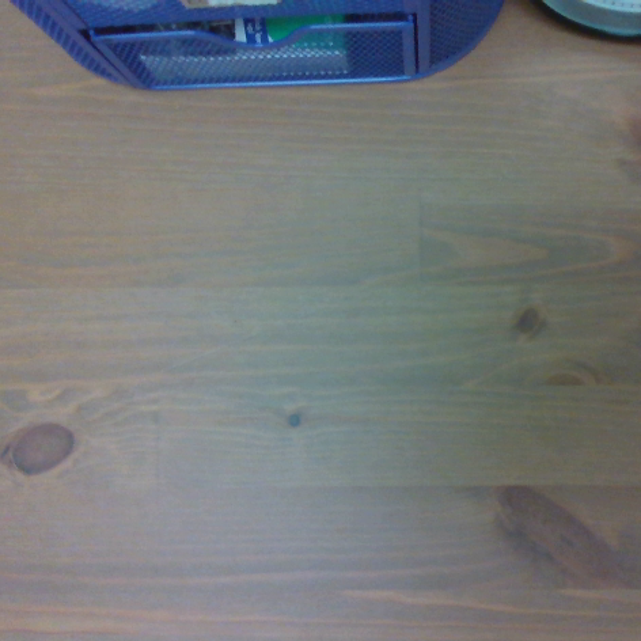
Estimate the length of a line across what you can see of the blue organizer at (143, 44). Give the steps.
Physical size ≈ 17.4 cm
Edge pixels: (60, 44), (475, 44)
Size in pixels = 475 - 60 = 415 px
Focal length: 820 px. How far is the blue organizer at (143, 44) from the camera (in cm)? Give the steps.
Depth = focal length * physical size / size in pixels = 820 * 17.4 / 415 = 34.4 cm
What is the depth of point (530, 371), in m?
0.365
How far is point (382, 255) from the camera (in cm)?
36.8
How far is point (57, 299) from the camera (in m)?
0.367
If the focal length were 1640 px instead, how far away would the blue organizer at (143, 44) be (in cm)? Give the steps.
Depth = focal length * physical size / size in pixels = 1640 * 17.4 / 415 = 68.8 cm
